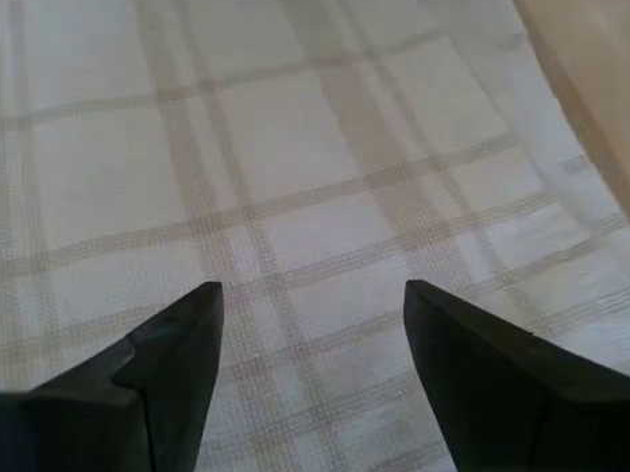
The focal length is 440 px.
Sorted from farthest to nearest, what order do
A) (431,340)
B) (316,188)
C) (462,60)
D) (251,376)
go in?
(462,60)
(316,188)
(251,376)
(431,340)

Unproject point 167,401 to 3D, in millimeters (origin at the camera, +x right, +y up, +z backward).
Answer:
(-22, -25, -63)

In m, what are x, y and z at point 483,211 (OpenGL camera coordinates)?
(0.059, 0.009, -0.161)

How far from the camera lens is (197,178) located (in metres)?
0.150

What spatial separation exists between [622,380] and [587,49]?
0.192 metres

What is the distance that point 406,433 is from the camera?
0.124m

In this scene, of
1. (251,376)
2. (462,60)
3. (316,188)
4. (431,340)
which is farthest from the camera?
(462,60)

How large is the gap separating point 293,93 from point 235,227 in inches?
2.48

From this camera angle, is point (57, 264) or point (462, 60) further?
point (462, 60)

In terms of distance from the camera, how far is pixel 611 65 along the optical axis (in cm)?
20.4

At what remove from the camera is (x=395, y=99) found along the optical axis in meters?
0.178

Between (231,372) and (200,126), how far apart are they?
9.0 centimetres

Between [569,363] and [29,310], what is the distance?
5.31 inches

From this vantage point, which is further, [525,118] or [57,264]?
[525,118]

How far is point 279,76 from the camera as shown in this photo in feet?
0.577

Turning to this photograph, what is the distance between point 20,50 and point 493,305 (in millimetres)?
200

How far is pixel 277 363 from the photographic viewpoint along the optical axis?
12.7 cm

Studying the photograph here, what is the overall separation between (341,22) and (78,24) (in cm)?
11.3

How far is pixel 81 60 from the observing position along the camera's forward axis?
0.166 m

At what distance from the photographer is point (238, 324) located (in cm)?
13.1

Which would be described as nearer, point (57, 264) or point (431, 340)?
point (431, 340)

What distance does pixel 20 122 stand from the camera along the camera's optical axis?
0.150 meters

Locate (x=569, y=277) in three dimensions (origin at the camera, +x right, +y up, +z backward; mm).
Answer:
(85, -14, -154)
